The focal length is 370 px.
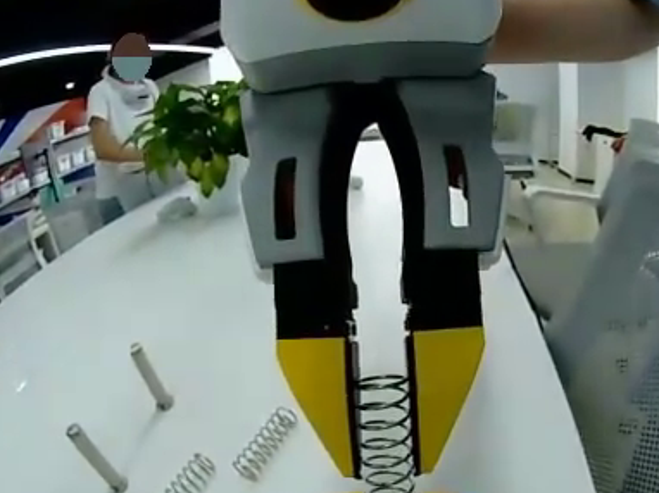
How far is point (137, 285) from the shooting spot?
520mm

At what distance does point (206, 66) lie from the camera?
17.748ft

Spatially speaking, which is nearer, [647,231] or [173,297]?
[647,231]

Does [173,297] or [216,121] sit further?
[216,121]

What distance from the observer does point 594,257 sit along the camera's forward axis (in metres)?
0.222

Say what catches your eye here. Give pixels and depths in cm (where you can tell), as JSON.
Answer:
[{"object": "spring", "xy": [387, 454]}, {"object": "potted plant", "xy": [202, 131], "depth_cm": 70.3}]

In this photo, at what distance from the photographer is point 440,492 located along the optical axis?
15.0 cm

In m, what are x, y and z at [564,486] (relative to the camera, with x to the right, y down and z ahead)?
(0.121, 0.123, 0.130)

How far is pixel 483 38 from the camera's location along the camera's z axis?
0.287 ft

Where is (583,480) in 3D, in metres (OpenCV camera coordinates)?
(0.134, 0.121, 0.129)

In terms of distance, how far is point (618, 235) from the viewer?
0.202m

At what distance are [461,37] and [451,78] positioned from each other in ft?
0.069

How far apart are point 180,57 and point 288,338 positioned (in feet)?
21.781

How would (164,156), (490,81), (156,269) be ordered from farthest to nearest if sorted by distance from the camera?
(164,156) → (156,269) → (490,81)

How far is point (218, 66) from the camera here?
534.8 centimetres

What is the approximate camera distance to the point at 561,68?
3.491 meters

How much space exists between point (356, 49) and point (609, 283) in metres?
0.233

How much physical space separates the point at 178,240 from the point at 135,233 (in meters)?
0.287
